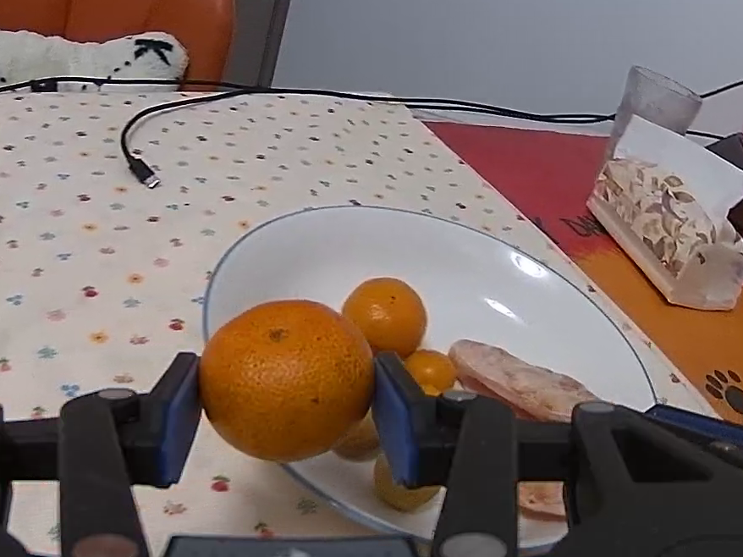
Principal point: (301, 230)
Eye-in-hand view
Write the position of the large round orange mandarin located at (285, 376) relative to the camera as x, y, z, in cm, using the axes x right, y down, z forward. (-0.1, 3.3, 13.0)
